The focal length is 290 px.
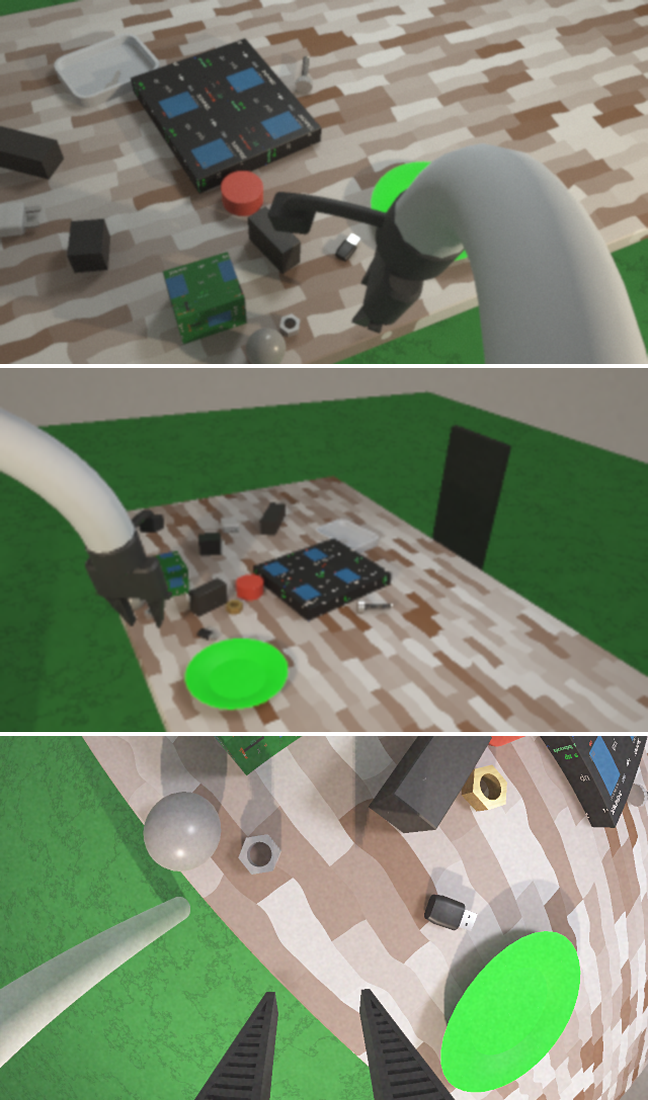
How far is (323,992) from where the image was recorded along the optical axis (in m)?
0.18

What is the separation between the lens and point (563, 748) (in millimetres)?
138

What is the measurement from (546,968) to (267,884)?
0.720ft

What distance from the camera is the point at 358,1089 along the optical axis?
50.95 inches

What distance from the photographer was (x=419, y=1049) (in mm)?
198

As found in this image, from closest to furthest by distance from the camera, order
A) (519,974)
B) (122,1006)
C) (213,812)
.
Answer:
(213,812) < (519,974) < (122,1006)

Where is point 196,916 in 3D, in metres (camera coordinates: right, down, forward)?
(-0.473, -0.006, 1.026)

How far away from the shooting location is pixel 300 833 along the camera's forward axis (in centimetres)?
15.5

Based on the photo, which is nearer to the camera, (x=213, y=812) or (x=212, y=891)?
(x=213, y=812)

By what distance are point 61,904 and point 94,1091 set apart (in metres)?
1.18

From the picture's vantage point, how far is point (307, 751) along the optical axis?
0.14 metres

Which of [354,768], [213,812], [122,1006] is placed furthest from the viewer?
[122,1006]

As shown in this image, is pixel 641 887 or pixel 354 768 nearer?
pixel 354 768

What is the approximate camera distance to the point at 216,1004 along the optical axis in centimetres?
111.6

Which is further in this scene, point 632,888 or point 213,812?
point 632,888

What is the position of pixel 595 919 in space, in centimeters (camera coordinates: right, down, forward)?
(25.3, 0.1, 19.1)

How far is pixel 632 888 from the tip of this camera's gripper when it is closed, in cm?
34.8

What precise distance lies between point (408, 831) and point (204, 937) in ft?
3.39

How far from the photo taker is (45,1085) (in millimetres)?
1170

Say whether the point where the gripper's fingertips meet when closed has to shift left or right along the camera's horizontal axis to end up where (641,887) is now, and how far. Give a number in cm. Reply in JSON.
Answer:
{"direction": "right", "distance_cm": 36.5}

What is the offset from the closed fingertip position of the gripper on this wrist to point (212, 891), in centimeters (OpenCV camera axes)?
(-6.0, -5.5, 2.1)

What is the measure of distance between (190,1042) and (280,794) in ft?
4.32

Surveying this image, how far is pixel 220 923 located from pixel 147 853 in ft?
1.30

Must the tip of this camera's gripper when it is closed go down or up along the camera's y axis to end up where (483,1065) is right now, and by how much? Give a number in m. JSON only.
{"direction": "down", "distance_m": 0.084}

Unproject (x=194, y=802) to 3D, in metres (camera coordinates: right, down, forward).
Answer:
(-0.058, -0.052, 0.117)

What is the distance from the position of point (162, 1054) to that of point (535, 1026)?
4.803ft

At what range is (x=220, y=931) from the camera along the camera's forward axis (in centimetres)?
104.8
